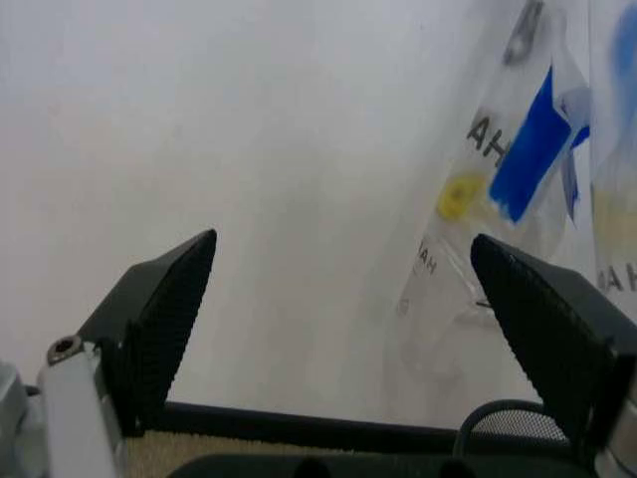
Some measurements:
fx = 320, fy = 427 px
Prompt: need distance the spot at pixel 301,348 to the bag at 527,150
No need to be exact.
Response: 16 inches

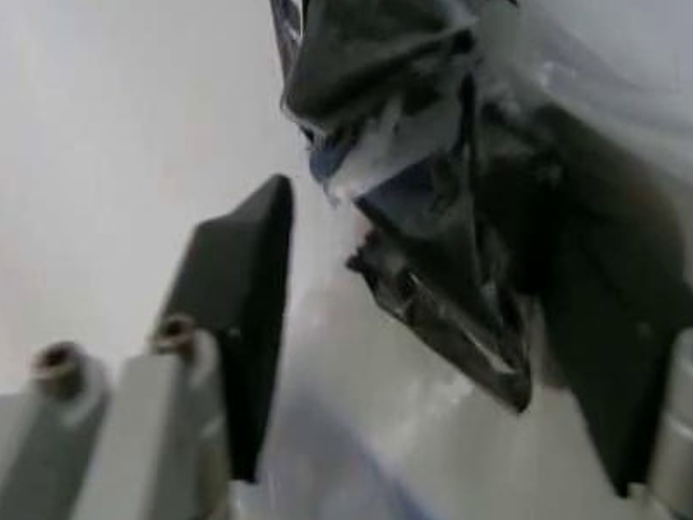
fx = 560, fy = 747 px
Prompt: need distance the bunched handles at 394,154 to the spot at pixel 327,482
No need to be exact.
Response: 5 inches

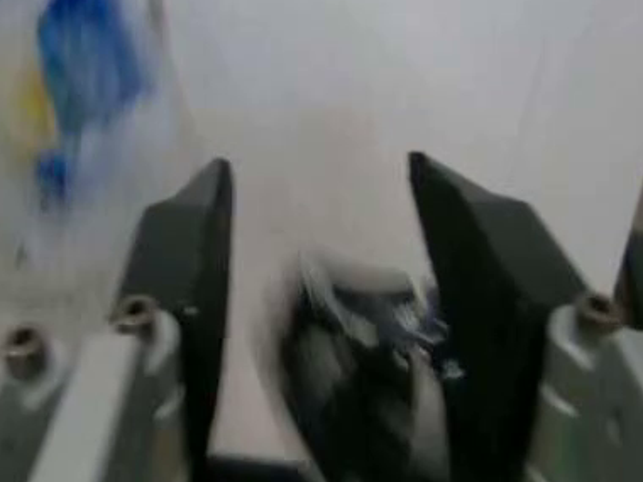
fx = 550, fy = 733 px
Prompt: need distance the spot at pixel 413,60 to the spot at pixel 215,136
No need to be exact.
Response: 7 inches

